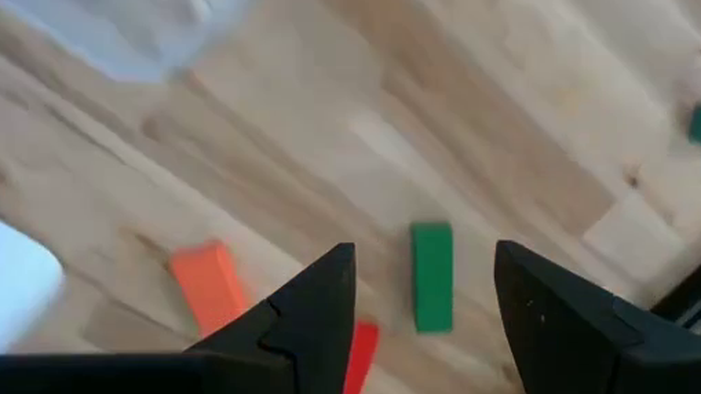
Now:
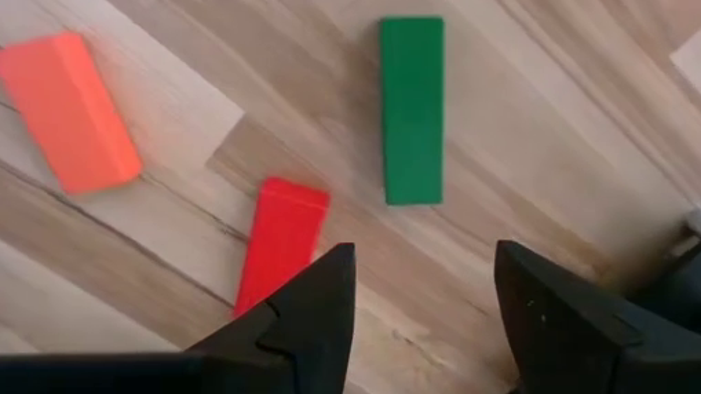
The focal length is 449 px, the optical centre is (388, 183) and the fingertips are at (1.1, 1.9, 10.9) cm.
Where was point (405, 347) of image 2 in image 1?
out of view
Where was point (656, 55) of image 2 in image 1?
[575, 236]
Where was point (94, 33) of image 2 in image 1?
[227, 239]
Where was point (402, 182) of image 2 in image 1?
[426, 314]
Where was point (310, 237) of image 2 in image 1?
[370, 358]
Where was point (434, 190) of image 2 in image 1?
[447, 320]
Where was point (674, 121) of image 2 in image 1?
[590, 271]
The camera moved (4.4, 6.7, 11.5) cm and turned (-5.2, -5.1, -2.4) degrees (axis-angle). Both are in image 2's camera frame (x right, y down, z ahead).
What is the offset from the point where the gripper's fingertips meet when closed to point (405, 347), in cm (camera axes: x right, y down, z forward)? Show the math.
In image 1: out of view, so can't triangulate
Estimated depth ≈ 24.3 cm
Right of the camera = (x - centre x) · depth / focal length = (405 - 388) · 24.3 / 449 = 0.9 cm
Down from the camera = (y - centre y) · depth / focal length = (347 - 183) · 24.3 / 449 = 8.9 cm
From the fingertips = (right, down, depth) - fingertips = (0.9, 8.9, 24.3) - (1.1, 1.9, 10.9) = (-0.2, 7.0, 13.4) cm
Is that point where the fingertips would close? no
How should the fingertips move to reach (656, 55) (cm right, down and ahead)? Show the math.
In image 1: (575, 236)
Lens distortion: small
Without the rotation = (575, 236) rotated by (5.2, 5.1, 2.4) degrees = (621, 205)
Parallax in y = 205 - 55 = 150 px
Pixels from centre = 205 - 183 = 22 px
Depth = (focal length · move down - pixels from centre · move ahead) / parallax = (449 · 6.7 - 22 · 11.5) / 150 = (3008.3 - 253) / 150 = 2755.3 / 150 = 18.4 cm
Right of the camera = (x - centre x) · depth / focal length = (656 - 388) · 18.4 / 449 = 11.0 cm
Down from the camera = (y - centre y) · depth / focal length = (55 - 183) · 18.4 / 449 = -5.2 cm
From the fingertips = (right, down, depth) - fingertips = (11.0, -5.2, 18.4) - (1.1, 1.9, 10.9) = (9.9, -7.1, 7.5) cm
Is that point where the fingertips would close? no
